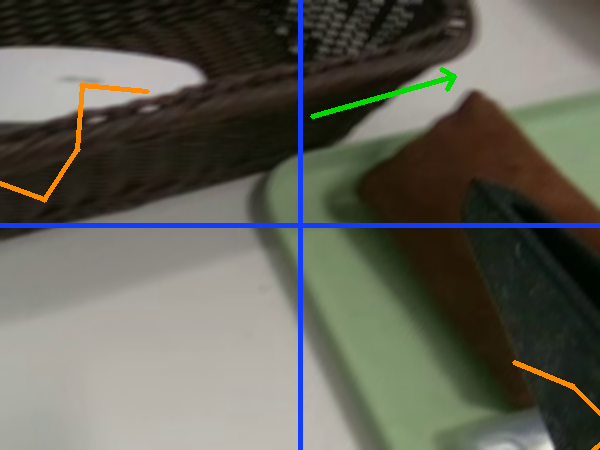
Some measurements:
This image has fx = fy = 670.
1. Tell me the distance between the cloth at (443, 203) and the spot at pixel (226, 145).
10 cm.
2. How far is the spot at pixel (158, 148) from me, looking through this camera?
29 cm.
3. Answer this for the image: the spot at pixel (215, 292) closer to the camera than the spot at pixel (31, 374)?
No.
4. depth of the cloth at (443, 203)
32 cm.
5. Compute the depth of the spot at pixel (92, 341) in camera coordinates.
30 cm.
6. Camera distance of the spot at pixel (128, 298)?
31 cm.
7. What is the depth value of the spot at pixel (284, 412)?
29 cm.
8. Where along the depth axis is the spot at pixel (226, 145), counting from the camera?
32 cm.
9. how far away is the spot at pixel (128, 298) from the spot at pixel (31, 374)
6 cm.
